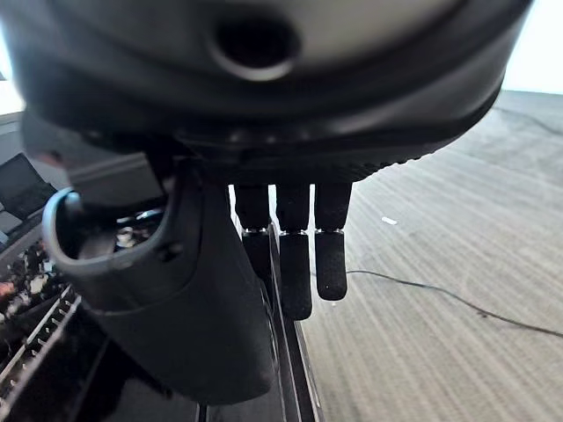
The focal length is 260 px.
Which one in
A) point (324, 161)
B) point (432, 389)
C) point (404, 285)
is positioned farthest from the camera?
point (404, 285)

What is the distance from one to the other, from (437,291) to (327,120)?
804mm

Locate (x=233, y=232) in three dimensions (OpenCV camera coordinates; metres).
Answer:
(-0.012, 0.003, 0.066)

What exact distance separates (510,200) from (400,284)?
1.376 ft

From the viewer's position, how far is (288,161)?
0.200ft

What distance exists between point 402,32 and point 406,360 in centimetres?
74.7

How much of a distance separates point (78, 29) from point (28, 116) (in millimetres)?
20

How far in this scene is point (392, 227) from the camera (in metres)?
0.954

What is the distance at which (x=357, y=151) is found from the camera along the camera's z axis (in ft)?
0.199

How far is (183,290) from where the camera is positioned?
0.180ft

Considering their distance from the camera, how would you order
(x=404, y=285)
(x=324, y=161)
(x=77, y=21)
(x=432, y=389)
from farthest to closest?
(x=404, y=285)
(x=432, y=389)
(x=324, y=161)
(x=77, y=21)

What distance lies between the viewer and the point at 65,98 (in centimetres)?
4.4

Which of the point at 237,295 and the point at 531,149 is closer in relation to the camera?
the point at 237,295

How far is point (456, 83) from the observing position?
0.051 m

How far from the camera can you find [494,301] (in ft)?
2.061

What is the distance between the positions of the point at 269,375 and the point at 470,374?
68.0 cm

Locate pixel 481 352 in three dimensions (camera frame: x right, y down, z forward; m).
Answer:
(0.434, 0.286, 0.573)

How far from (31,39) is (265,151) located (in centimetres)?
4.0

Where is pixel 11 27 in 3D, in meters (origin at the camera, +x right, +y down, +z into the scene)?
(-0.040, -0.029, 0.038)

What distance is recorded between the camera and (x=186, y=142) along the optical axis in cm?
5.2

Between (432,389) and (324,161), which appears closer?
(324,161)

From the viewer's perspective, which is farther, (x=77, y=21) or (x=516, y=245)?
(x=516, y=245)

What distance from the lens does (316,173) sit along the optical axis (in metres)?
0.079
